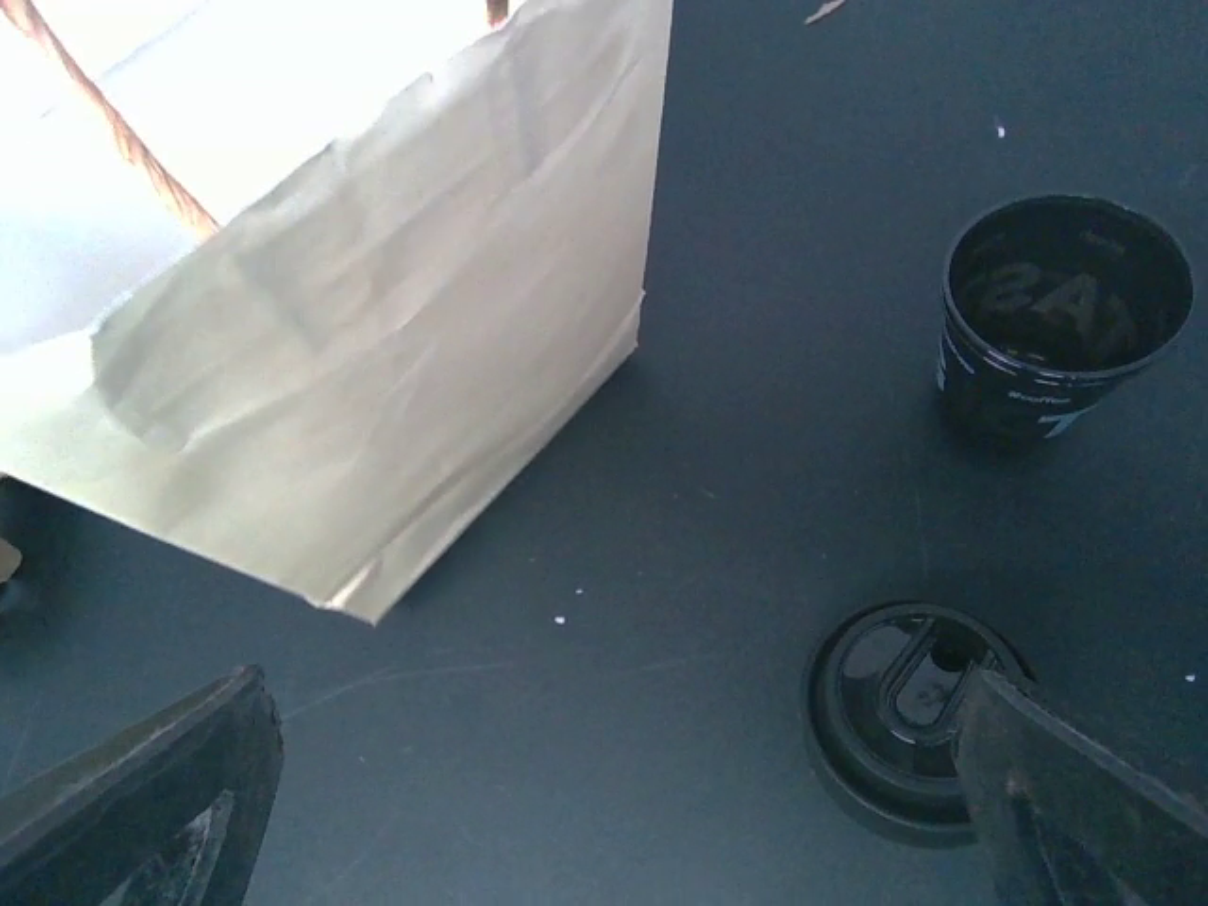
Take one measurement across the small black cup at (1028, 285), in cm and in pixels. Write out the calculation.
True span ~ 8.8 cm
Opposite edges: (976, 219), (1111, 392)
Span in pixels = sqrt((1111 - 976)**2 + (392 - 219)**2) = 219 px
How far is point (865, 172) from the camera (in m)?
0.448
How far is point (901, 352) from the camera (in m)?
0.396
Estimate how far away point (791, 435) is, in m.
0.391
